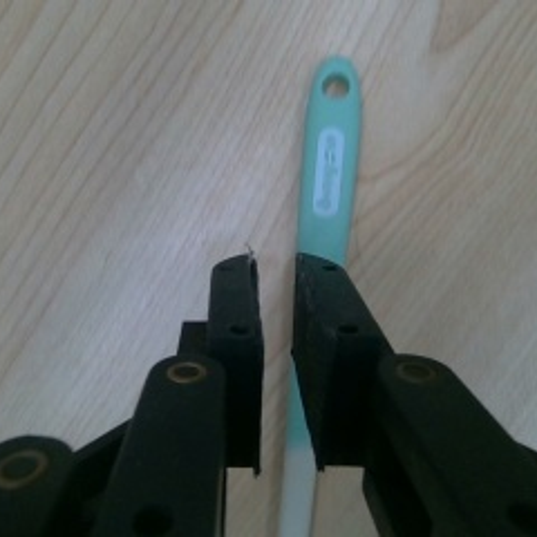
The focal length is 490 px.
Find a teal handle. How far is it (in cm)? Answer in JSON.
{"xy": [334, 112], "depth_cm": 13.5}
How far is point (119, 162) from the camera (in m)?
0.15
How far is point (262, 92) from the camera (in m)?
0.14
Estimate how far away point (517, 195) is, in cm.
13.3
